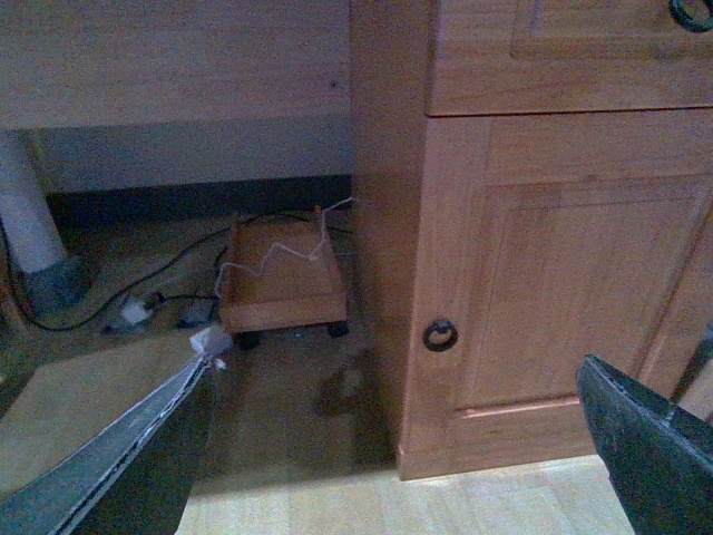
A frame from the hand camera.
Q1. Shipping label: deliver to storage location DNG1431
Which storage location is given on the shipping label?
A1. DNG1431

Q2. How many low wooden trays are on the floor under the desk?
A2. one

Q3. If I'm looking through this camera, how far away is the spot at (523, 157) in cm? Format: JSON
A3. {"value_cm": 40.2}

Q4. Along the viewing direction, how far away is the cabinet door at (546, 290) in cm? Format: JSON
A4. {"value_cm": 49.4}

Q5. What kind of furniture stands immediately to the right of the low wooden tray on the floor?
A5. a wooden cabinet

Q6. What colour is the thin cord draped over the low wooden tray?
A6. white

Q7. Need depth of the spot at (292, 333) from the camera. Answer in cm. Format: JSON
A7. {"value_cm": 100.7}

